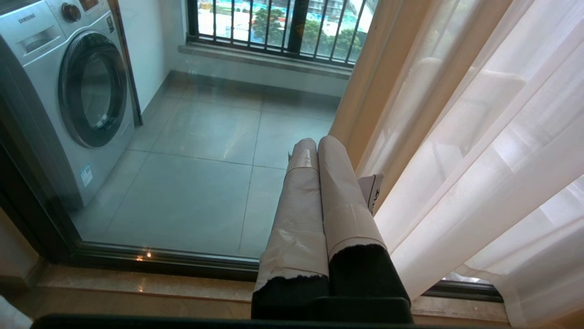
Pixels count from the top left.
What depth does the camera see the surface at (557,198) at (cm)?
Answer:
82.8
